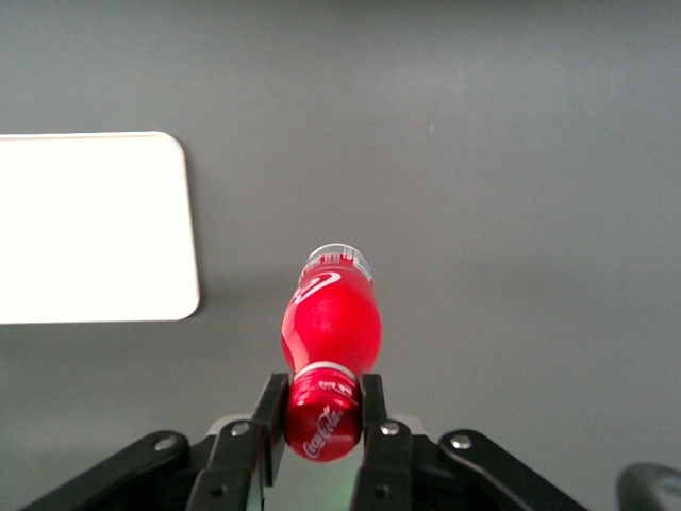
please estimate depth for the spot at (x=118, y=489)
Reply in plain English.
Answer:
About 0.088 m.
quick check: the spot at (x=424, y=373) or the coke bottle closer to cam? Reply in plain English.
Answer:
The nearer one is the coke bottle.
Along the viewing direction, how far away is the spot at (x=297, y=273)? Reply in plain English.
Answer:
Its depth is about 0.575 m.
